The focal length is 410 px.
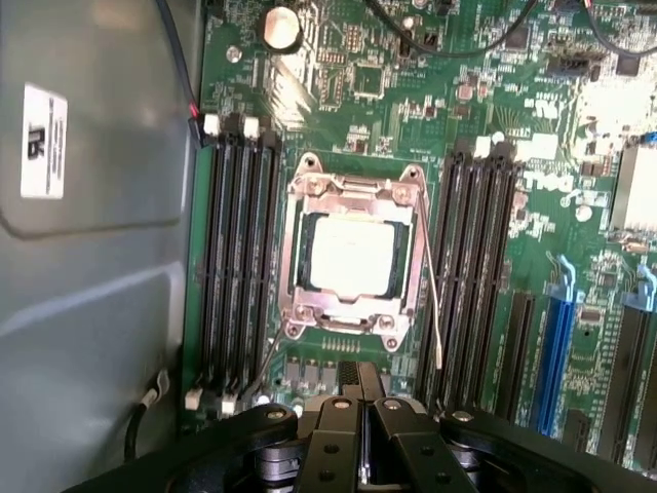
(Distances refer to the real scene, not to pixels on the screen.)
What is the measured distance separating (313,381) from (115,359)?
102 mm

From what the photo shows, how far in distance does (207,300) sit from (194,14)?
0.493ft

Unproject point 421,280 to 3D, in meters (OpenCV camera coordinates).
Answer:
(0.051, 0.016, 0.221)

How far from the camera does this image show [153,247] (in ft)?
0.627

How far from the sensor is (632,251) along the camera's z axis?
0.712 feet

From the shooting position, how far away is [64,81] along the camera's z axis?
0.121m

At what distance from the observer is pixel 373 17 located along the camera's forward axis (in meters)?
0.211

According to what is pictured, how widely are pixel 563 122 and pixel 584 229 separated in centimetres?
5.8

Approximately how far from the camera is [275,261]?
22.7cm

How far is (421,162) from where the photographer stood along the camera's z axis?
218mm

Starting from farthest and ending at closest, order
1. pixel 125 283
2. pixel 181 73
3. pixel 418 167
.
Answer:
pixel 418 167 → pixel 181 73 → pixel 125 283

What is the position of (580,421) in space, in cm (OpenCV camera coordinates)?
(13.9, 9.4, 21.9)

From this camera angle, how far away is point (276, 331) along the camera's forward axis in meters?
0.231

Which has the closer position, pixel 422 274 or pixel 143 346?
pixel 143 346

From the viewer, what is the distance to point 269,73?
216mm

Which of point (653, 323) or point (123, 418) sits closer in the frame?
point (123, 418)

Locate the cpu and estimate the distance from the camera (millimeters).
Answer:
(353, 257), 217 millimeters

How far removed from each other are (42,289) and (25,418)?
0.139ft
